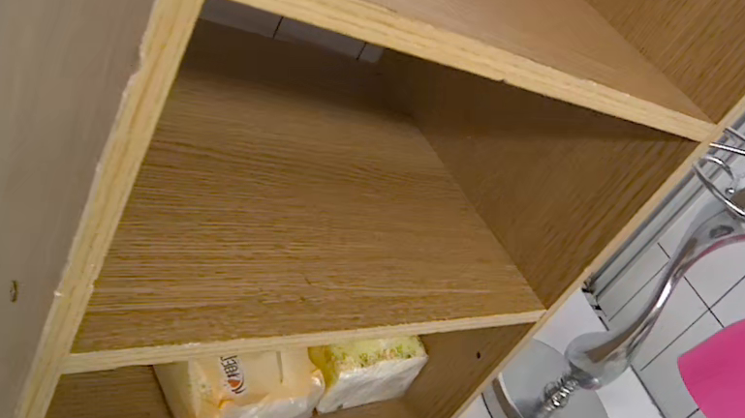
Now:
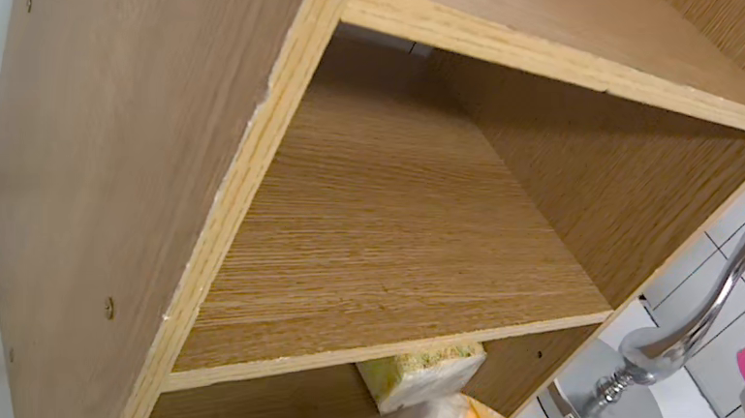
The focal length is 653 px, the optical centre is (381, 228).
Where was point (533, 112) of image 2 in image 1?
[472, 117]
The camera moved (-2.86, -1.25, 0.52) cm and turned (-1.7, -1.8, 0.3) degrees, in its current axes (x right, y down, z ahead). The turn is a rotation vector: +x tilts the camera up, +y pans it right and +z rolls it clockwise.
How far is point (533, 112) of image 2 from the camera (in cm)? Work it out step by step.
Match in image 1: (472, 117)
Lens distortion: small
Corrected for the turn = (472, 117) rotated by (1.7, 1.8, -0.3) degrees = (493, 96)
Disparity in x = 493 - 533 = -40 px
Pixels from centre = 493 - 381 = 112 px
Depth = (focal length · move right - pixels from centre · move ahead) / disparity = (653 · (-2.86) - 112 · 0.52) / (-40) = (-1867.58 - 58.24) / (-40) = -1925.82 / (-40) = 48.1 cm
